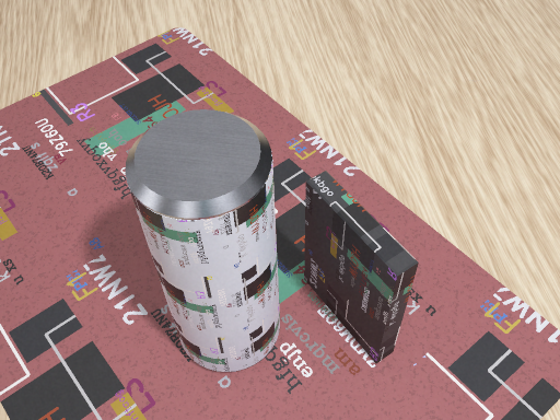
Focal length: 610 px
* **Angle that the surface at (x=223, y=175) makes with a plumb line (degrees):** 90
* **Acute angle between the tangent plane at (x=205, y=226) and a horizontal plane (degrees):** 90
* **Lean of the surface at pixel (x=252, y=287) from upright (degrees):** 0
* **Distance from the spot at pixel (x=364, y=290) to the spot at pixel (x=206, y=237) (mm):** 94
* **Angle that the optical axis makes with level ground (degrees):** 52
